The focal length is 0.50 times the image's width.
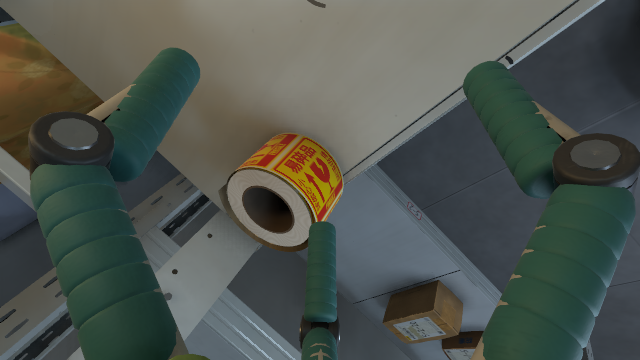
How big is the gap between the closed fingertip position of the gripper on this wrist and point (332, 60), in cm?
10.4

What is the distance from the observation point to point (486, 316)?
0.922m

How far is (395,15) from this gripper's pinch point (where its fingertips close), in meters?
0.101

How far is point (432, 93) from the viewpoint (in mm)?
198

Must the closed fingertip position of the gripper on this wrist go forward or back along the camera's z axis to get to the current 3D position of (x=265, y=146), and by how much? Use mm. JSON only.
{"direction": "forward", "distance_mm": 123}

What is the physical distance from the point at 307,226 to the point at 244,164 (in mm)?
63

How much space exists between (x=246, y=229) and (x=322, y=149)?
0.308 feet

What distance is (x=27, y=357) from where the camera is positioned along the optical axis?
25.44 inches

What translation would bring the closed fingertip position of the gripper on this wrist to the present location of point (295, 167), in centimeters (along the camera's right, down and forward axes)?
(-2.0, 0.7, 9.8)

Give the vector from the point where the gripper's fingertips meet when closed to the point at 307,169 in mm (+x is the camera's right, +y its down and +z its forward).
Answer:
(-12, 8, 102)

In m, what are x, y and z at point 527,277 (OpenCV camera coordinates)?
(0.038, 0.018, 0.060)

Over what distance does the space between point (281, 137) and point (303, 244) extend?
8.6 centimetres

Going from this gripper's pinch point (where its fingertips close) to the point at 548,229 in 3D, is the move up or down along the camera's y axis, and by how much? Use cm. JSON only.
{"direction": "down", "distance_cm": 2.5}

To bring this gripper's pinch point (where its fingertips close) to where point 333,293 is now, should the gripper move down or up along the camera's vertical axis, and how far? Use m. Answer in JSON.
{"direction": "down", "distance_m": 0.065}

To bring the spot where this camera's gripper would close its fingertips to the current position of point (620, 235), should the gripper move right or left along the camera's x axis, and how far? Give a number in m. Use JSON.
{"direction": "right", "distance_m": 0.051}

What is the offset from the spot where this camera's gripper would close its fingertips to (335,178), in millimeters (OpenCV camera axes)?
(9, 15, 123)

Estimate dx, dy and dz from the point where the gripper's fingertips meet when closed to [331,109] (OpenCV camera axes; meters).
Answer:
(0.005, -0.035, 0.105)

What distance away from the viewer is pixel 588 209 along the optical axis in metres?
0.061

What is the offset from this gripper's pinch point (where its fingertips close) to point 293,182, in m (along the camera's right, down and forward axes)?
(-0.021, 0.017, 0.089)

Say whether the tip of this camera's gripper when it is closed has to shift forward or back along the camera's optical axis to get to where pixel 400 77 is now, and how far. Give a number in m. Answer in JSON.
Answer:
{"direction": "forward", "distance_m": 0.072}
